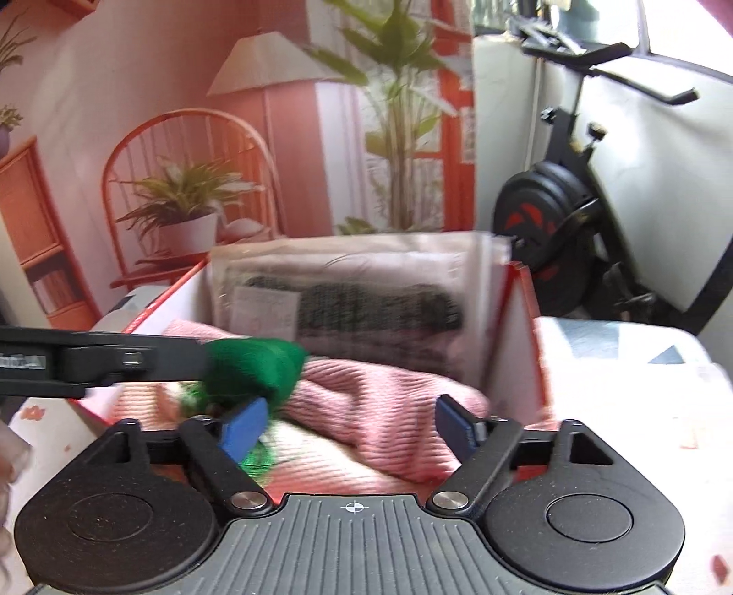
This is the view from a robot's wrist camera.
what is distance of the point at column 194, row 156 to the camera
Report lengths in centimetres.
62.0 centimetres
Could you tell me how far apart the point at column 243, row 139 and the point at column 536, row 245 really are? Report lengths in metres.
0.883 metres
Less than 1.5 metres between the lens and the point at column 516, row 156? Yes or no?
Yes
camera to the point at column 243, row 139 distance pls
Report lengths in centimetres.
63.3 centimetres
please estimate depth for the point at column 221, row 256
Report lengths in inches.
12.5 inches
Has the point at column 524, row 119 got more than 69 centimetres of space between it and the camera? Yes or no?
Yes
